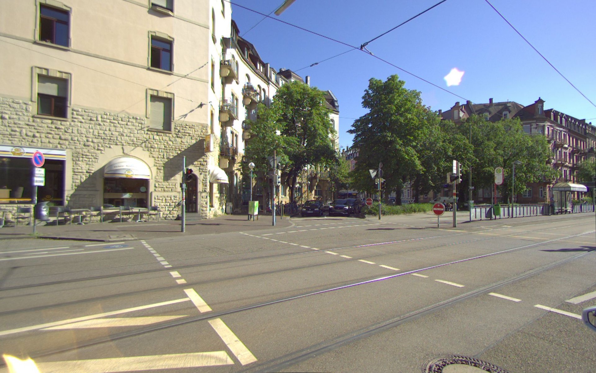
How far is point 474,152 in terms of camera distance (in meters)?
38.7

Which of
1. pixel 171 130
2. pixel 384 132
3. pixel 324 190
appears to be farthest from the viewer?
pixel 324 190

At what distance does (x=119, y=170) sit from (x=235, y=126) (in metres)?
14.9

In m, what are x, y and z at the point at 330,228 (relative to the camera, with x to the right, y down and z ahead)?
(1.40, 1.76, 14.20)

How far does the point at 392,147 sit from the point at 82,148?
2441cm

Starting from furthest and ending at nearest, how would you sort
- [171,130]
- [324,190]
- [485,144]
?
[324,190], [485,144], [171,130]

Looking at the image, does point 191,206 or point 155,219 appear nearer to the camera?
point 155,219

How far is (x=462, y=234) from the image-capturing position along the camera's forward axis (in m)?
11.6

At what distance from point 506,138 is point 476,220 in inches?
1220

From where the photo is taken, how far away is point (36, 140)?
14.8m

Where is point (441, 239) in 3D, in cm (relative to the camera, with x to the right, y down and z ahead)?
(475, 165, 1031)

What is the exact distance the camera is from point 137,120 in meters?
17.4

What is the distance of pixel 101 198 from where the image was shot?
53.9 feet

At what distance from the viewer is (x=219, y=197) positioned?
24.3 metres

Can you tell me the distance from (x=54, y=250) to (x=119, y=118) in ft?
33.3

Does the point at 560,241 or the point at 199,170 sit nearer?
the point at 560,241

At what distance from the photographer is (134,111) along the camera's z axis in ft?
56.8

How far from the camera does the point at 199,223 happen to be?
15.7m

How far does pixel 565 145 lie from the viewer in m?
65.9

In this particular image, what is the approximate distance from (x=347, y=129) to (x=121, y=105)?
64.6 feet

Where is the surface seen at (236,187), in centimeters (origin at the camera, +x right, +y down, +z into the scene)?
(-623, -13, 2973)

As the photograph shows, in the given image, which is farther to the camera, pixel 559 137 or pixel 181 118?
pixel 559 137

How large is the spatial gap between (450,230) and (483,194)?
54392mm
